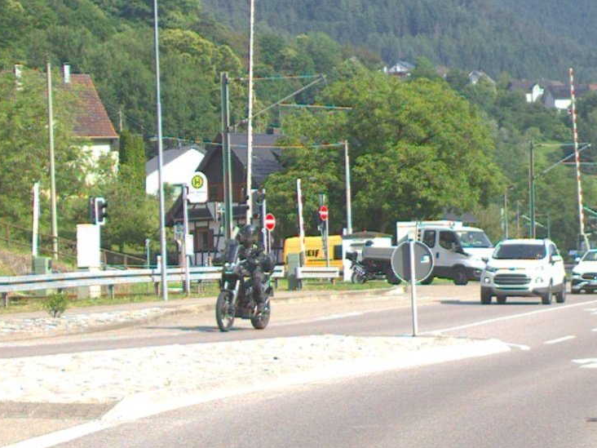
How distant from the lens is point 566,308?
228ft

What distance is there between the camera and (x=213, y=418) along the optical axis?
1023 inches

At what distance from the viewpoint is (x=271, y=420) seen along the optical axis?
27.6 metres

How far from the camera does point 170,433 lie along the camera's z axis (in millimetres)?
24140

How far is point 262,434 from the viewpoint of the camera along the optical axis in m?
25.7
